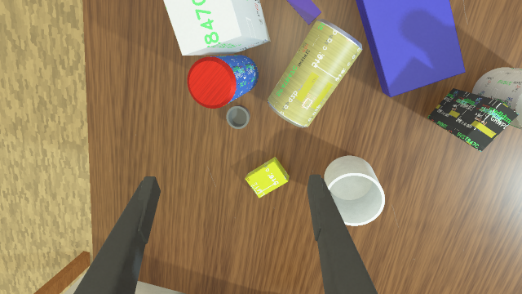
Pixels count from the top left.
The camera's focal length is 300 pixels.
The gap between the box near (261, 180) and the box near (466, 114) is 20.8 centimeters.
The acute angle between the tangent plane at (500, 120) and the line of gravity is 90°.
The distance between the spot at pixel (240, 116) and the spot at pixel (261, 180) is 10.0 centimeters.
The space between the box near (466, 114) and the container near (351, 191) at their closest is 9.7 centimeters.
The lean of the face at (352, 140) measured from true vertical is 90°.
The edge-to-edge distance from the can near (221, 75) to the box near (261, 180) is 10.6 centimeters.
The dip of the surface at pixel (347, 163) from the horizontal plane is 89°.
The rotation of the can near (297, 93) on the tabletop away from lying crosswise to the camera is 58°.
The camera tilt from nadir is 20°.
